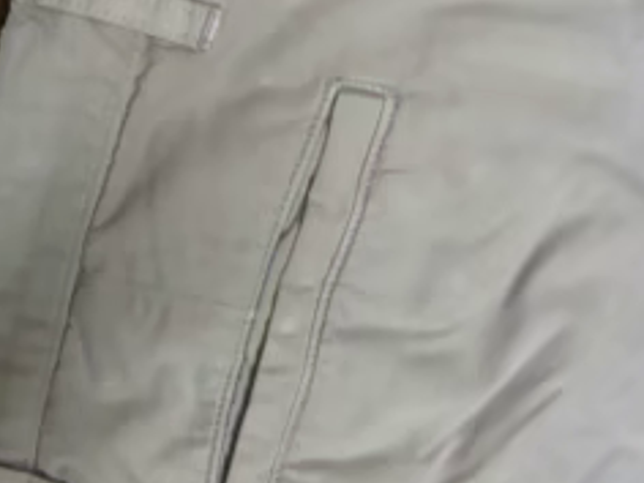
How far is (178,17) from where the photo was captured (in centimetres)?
25.5

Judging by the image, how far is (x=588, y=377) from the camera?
31.2cm

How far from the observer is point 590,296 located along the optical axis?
0.307 m

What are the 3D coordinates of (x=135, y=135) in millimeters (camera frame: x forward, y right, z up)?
(256, -55, 31)

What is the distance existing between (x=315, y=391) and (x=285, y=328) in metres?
0.023

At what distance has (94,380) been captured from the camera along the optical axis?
26.4 centimetres

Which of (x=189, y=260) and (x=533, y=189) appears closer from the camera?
(x=189, y=260)

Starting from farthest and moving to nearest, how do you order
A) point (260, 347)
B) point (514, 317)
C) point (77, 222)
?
point (514, 317) > point (260, 347) > point (77, 222)

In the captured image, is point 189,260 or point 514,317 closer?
point 189,260

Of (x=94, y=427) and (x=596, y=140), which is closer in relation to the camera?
(x=94, y=427)

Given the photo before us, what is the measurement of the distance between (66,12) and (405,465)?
0.178 meters

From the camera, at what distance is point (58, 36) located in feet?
0.805

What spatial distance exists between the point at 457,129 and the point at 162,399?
122mm

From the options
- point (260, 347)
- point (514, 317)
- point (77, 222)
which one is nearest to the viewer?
point (77, 222)

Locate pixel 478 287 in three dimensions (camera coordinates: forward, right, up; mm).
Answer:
(296, 47, -15)

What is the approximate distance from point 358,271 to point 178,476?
0.086 metres

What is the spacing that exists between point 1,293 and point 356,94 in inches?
4.78

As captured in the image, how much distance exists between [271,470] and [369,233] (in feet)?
0.267

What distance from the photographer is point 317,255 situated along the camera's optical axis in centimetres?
27.8

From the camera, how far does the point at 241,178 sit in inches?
10.54

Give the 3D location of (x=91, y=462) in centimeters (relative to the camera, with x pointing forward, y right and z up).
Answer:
(26.7, -7.2, -6.9)

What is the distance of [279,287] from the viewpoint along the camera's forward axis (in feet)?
0.907

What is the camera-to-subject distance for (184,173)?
0.262 meters
